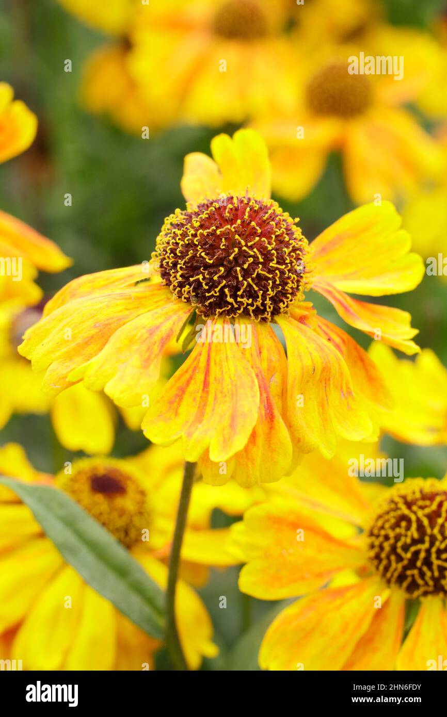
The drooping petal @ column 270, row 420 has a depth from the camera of 17.7 cm.
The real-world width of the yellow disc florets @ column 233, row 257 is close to 2.1 cm.
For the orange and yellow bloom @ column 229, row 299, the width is 5.3 cm.
